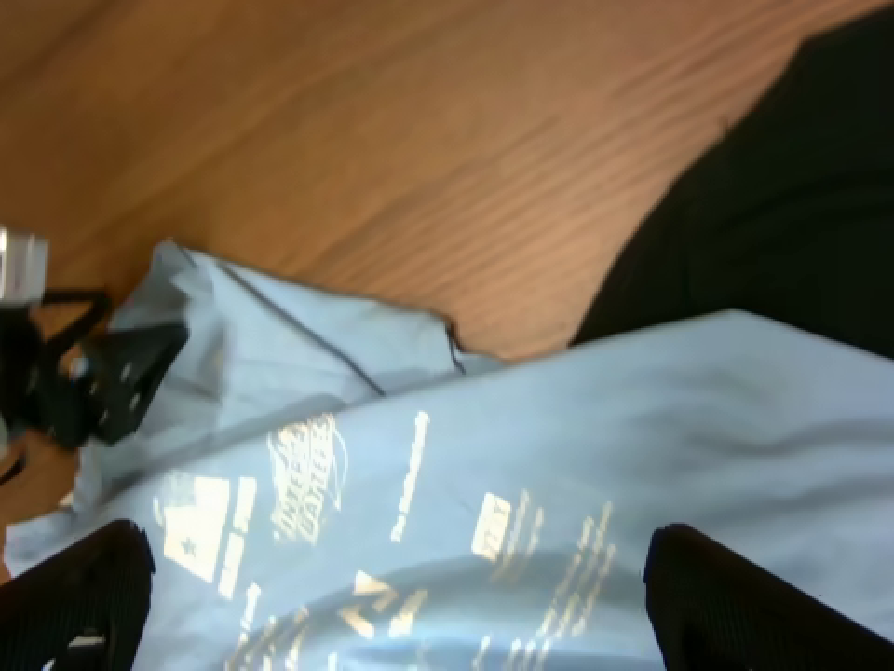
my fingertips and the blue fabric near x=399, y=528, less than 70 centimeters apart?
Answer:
Yes
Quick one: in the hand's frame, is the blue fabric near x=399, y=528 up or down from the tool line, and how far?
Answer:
Down by 21.8 centimeters
